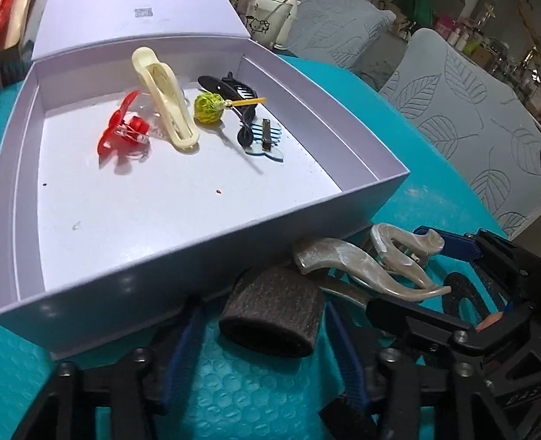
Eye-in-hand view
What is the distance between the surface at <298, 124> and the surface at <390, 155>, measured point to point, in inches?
roughly 3.7 in
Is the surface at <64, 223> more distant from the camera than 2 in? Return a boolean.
true
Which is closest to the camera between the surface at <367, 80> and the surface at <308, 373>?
the surface at <308, 373>
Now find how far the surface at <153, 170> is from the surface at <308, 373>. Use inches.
roughly 6.1 in
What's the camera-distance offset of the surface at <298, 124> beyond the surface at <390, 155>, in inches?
roughly 2.5 in
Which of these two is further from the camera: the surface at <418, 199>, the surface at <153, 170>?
the surface at <418, 199>
